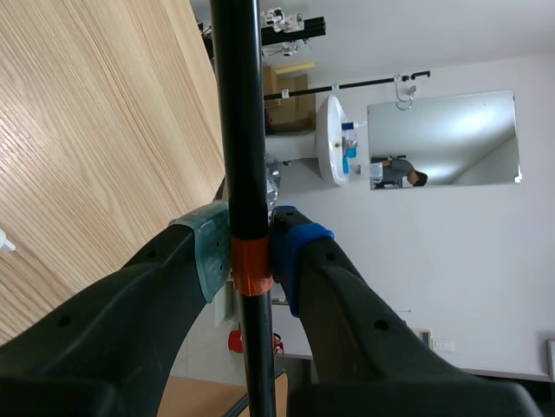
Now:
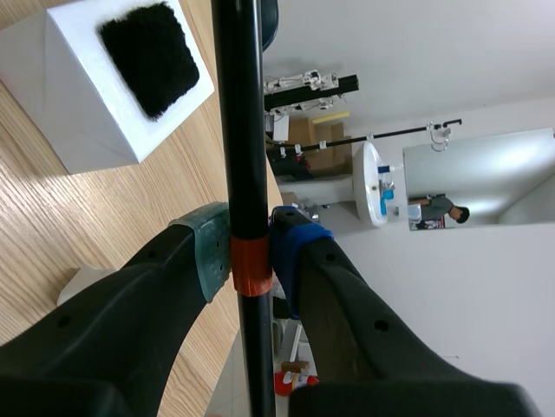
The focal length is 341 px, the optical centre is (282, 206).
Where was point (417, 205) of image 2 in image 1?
[379, 164]
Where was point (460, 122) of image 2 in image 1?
[428, 74]
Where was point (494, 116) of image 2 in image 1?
[459, 75]
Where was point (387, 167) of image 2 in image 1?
[350, 123]
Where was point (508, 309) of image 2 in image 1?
[459, 266]
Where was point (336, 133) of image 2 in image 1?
[299, 85]
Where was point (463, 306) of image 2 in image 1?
[418, 263]
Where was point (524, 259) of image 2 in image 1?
[477, 218]
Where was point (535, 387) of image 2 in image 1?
[476, 336]
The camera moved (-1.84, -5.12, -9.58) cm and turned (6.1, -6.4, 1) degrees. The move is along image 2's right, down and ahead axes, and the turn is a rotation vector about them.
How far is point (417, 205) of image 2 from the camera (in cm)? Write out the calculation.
Match in image 1: (379, 164)
Lens distortion: small
With the camera's turn undone = (379, 164) rotated by (-6.1, 6.4, -1) degrees = (420, 198)
Parallax in y = 198 - 205 = -7 px, too small to triangulate
Depth: about 226.5 cm
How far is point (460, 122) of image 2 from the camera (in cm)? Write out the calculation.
Match in image 1: (428, 74)
Lens distortion: small
With the camera's turn undone = (428, 74) rotated by (-6.1, 6.4, -1) degrees = (467, 105)
Parallax in y = 105 - 122 = -17 px
Pixels from centre = 105 - 206 = -101 px
Depth = (focal length * move down - pixels from centre * move ahead) / parallax = (341 * (-5.12) - (-101) * (-9.58)) / (-17) = (-1745.92 - 967.58) / (-17) = -2713.5 / (-17) = 159.6 cm
